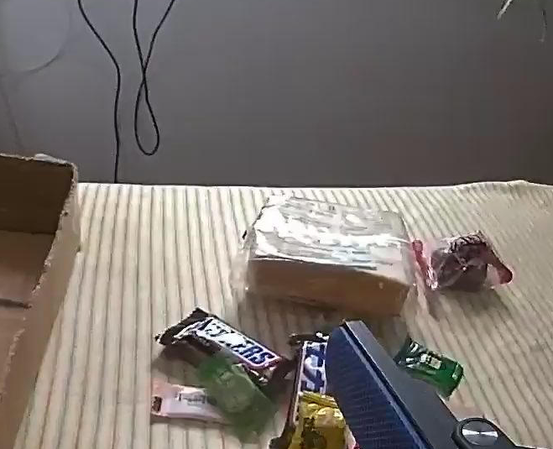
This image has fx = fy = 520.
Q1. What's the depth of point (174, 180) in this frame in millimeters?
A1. Maybe 791 mm.

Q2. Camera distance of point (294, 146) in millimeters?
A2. About 801 mm.

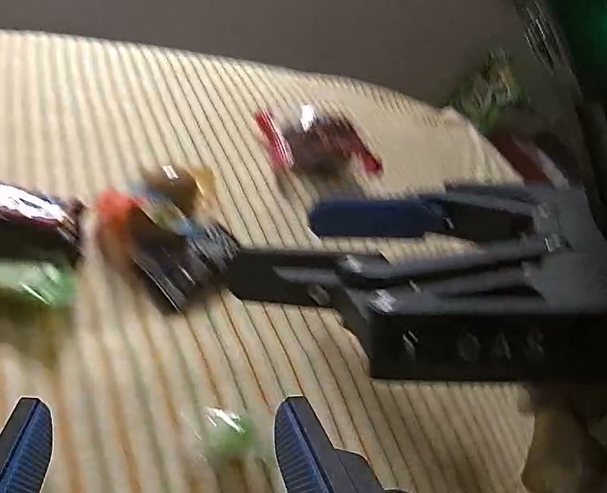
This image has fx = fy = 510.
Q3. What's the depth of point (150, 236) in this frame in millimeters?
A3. Maybe 204 mm.

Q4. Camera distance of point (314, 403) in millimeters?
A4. About 200 mm.

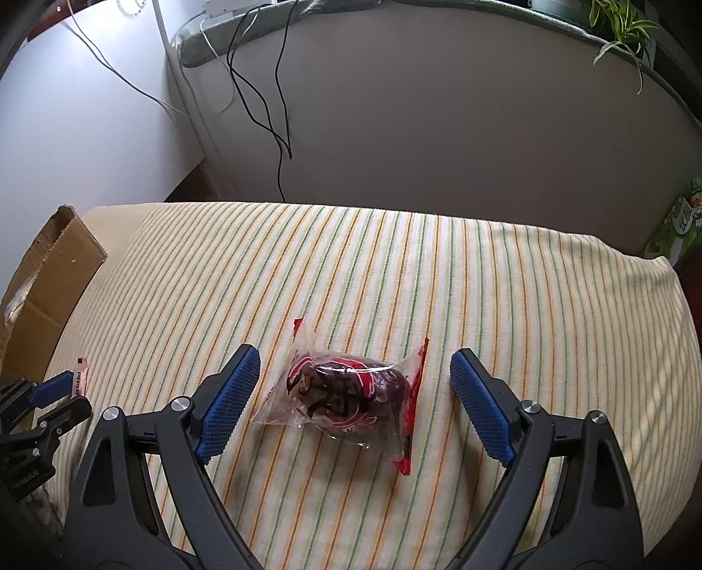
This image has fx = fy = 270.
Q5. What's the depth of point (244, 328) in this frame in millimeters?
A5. Maybe 146 mm.

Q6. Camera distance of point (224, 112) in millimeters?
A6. About 459 mm.

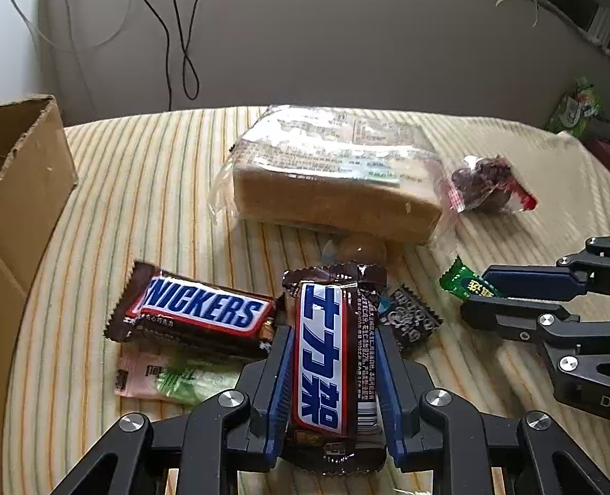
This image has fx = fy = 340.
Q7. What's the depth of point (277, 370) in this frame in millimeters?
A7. Maybe 93 mm.

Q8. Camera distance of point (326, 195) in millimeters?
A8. About 157 mm.

